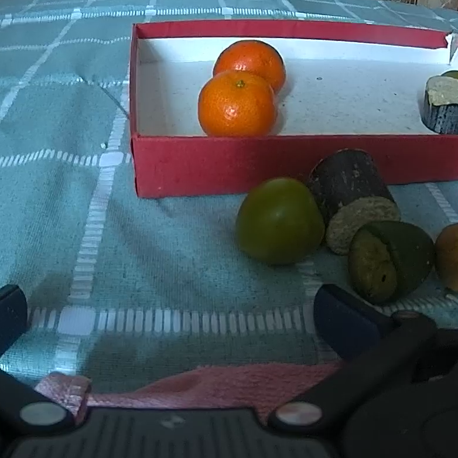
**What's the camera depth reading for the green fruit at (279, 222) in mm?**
155 mm from the camera.

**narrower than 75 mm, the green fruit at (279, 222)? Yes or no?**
Yes.

